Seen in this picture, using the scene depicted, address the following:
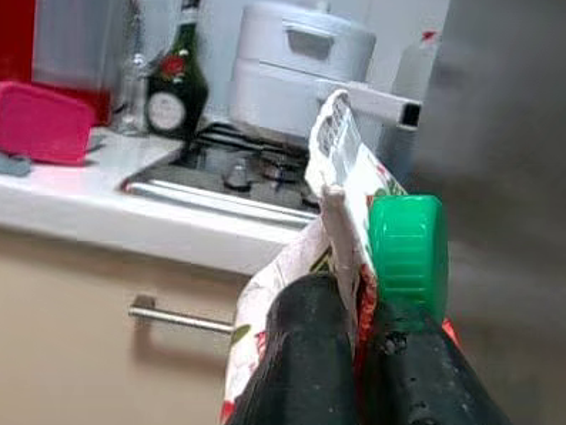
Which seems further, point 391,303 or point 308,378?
point 391,303

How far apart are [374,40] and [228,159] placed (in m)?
0.271

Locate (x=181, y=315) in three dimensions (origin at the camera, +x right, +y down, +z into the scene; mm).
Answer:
(-88, 90, 497)

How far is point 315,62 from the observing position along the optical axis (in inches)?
30.10

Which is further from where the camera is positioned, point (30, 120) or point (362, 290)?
point (30, 120)

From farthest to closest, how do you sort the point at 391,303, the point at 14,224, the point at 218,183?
1. the point at 218,183
2. the point at 14,224
3. the point at 391,303

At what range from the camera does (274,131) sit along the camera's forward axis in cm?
78.7

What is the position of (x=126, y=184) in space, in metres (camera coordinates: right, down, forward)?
(-0.140, -0.024, 0.521)

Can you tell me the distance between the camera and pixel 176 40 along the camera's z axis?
924 millimetres

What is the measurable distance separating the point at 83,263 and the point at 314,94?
398 mm

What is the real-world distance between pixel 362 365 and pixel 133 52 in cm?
93.3

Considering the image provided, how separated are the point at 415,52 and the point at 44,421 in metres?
0.688

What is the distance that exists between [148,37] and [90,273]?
1.941ft

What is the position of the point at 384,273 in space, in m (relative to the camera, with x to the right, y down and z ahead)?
(0.016, 0.010, 0.092)

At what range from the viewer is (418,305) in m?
0.085

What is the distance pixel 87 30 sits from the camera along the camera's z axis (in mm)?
828

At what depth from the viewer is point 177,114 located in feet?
3.012

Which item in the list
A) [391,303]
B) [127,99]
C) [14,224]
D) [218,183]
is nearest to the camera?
[391,303]

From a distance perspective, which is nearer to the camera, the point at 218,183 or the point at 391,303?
the point at 391,303

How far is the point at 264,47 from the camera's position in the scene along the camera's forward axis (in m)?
0.781

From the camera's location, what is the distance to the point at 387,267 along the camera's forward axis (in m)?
0.093

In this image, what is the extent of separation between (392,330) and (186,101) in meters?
0.879

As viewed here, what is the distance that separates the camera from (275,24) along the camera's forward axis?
0.771m
